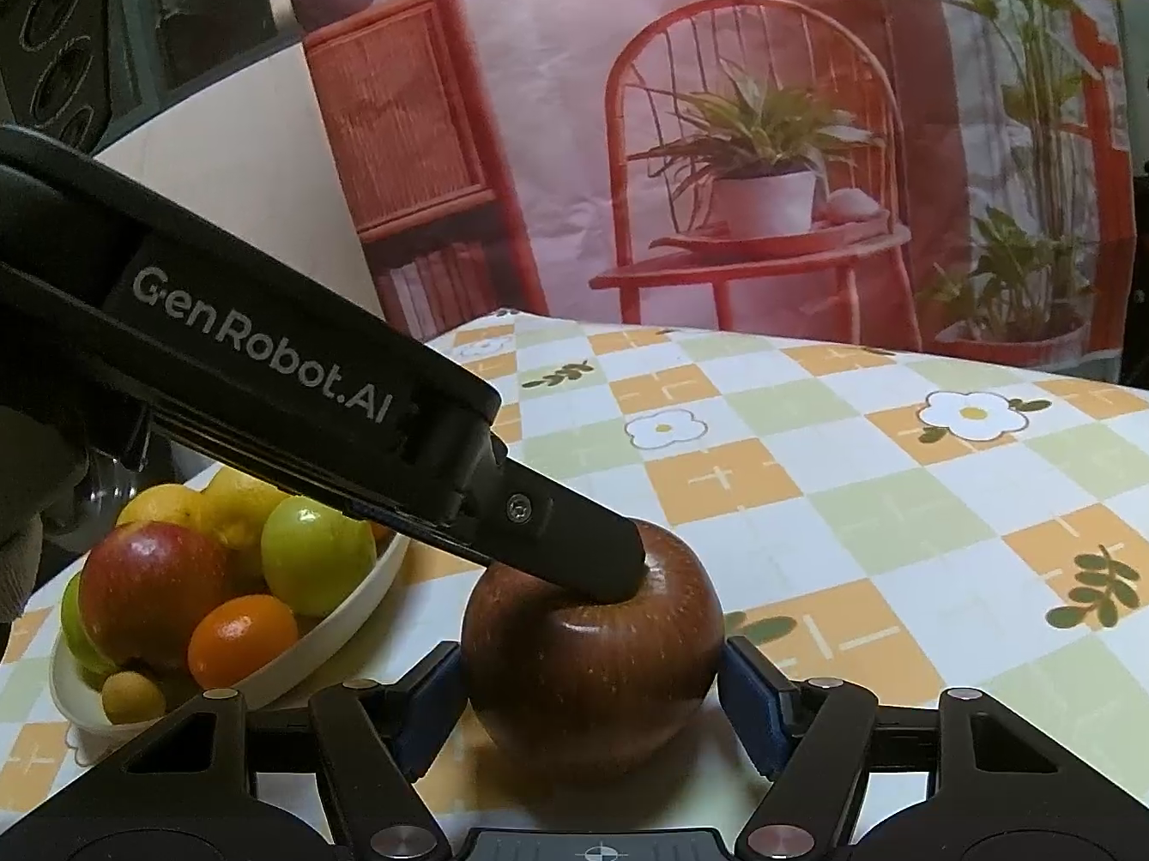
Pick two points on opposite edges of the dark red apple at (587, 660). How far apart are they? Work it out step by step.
Actual size ≈ 5.4 cm
Edge pixels: (469, 696), (723, 619)
Size in pixels = √((723 - 469)² + (696 - 619)²) = 265 px
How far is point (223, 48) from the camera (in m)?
0.896
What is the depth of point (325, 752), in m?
0.073
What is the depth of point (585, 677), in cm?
11.5
